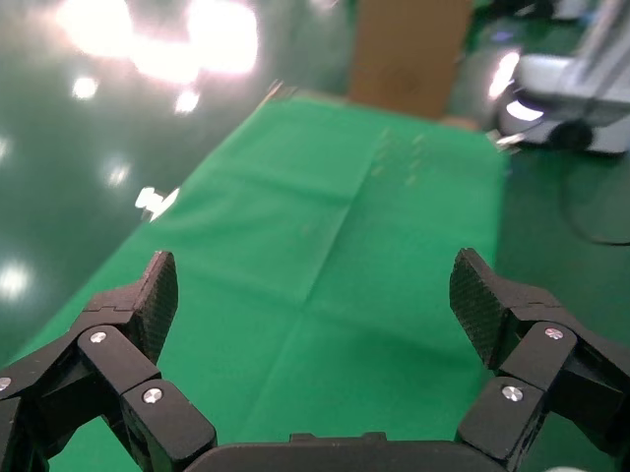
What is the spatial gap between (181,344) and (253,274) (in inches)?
6.25

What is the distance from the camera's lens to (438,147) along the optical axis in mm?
995

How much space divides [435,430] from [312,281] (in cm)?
27.0

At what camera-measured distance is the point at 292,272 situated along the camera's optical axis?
690 millimetres

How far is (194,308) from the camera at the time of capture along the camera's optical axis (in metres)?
0.616

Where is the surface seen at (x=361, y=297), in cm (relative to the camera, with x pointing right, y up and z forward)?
(7.1, -9.6, 67.1)

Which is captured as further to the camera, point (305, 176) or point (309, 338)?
point (305, 176)

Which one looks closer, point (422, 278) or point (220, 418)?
point (220, 418)

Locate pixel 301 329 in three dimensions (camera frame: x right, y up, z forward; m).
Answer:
(-0.020, -0.136, 0.616)

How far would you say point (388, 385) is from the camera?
574 mm

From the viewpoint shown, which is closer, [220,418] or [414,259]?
[220,418]

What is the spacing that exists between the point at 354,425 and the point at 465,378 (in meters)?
0.174

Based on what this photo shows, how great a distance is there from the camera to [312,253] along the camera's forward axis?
2.378 feet

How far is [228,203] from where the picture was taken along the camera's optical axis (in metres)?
0.785

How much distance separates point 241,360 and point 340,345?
5.49 inches

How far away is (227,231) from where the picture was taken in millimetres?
735

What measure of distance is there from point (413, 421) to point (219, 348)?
27.0 centimetres

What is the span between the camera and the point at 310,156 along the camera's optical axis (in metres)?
0.919

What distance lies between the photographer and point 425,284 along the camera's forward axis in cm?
70.6

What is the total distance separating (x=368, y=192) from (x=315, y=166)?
12.6 centimetres

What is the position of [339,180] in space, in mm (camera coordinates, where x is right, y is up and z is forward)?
(47, 112, 872)
